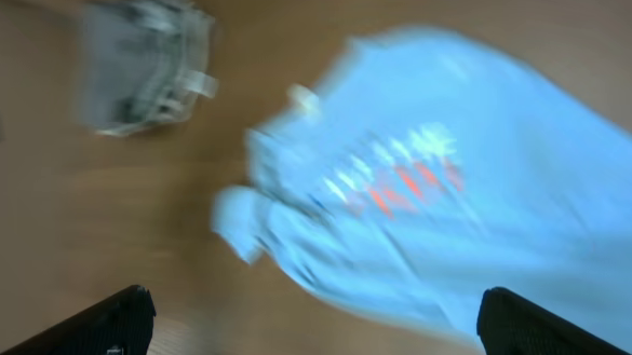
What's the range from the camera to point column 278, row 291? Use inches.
Around 20.2 in.
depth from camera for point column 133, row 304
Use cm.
It's roughly 8.5 cm from the lens.
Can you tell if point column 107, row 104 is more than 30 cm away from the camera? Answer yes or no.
Yes.
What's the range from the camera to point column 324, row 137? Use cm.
50.1 cm from the camera.
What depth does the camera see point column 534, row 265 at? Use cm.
36.0 cm or so.
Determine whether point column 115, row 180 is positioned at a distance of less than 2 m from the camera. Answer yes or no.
Yes.
